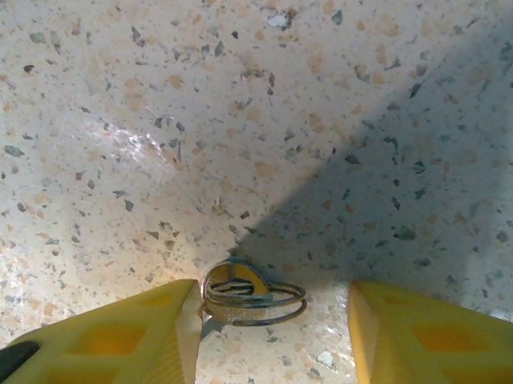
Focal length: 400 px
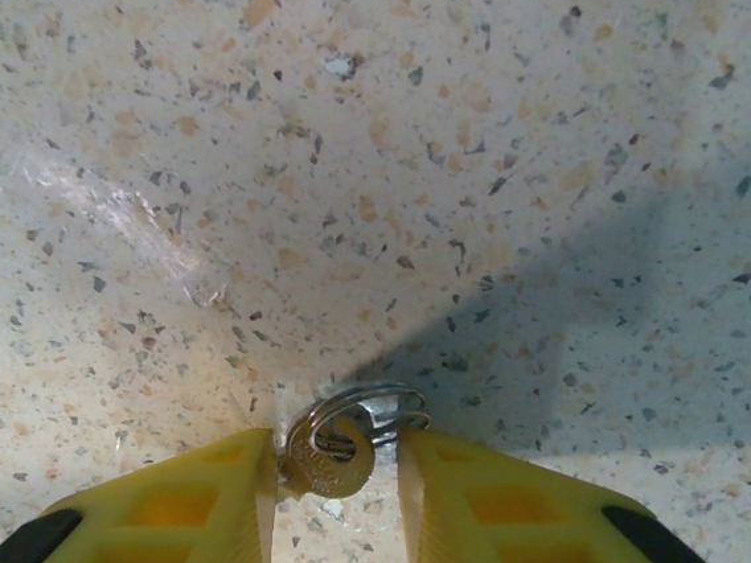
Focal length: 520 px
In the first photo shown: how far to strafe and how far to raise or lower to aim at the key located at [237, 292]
left by 0.9 cm and up by 0.2 cm
